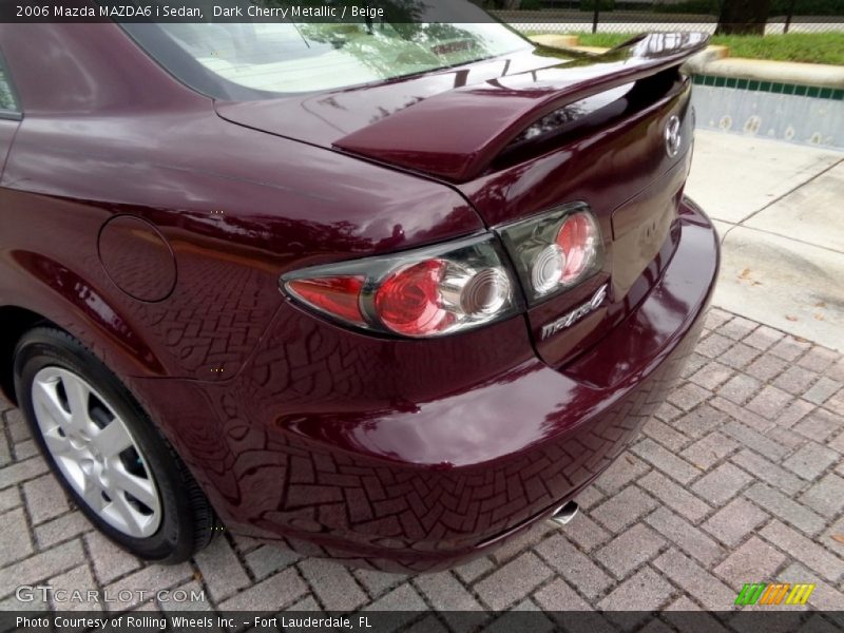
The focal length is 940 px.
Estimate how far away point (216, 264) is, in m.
1.763
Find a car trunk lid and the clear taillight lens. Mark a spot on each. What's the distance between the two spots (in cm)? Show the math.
Car trunk lid: pixel (534, 155), depth ≈ 177.2 cm
Clear taillight lens: pixel (413, 290), depth ≈ 167.7 cm
Offset across the image ≈ 34.4 cm
Depth offset = 177.2 - 167.7 = 9.5 cm
Straight-line distance = √(offset across the image² + depth offset²) = √(34.4² + 9.5²) = 35.7 cm
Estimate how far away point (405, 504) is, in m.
1.776
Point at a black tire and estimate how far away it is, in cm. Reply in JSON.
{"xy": [148, 439], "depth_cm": 206.3}
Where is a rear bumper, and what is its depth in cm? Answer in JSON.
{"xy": [429, 441], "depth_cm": 172.1}
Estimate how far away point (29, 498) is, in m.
2.577
